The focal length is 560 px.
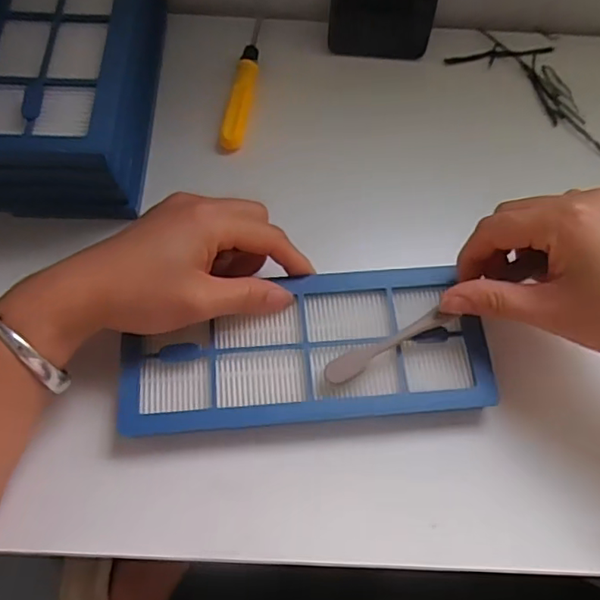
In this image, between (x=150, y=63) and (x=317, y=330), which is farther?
(x=150, y=63)

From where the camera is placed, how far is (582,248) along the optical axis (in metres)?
0.267

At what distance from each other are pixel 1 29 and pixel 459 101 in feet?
1.048

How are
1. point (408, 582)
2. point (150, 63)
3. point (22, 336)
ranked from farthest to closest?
point (408, 582), point (150, 63), point (22, 336)

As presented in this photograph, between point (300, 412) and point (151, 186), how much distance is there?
0.189m

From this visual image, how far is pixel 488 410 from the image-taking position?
0.325m

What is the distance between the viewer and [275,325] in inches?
12.92

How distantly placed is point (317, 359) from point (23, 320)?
0.153 m

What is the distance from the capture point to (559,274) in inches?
11.02

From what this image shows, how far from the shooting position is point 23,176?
1.116 feet

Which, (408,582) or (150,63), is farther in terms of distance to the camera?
(408,582)

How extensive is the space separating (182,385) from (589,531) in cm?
23.8

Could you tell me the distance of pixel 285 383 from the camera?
1.035ft

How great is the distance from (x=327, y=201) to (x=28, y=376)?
245mm

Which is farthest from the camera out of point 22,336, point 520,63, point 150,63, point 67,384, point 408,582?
point 408,582

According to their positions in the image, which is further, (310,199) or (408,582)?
(408,582)

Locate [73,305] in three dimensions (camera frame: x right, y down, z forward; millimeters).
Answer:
(-111, 3, 274)

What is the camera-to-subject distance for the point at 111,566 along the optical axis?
50.3 centimetres

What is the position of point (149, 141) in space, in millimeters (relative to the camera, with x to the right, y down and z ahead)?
(-106, -112, 396)

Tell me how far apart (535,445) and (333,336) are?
5.16 inches

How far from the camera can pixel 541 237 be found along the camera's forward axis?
0.280 metres

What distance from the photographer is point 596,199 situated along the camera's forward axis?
10.95 inches

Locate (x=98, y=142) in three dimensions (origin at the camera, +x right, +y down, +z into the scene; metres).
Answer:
(-0.113, -0.088, 0.315)
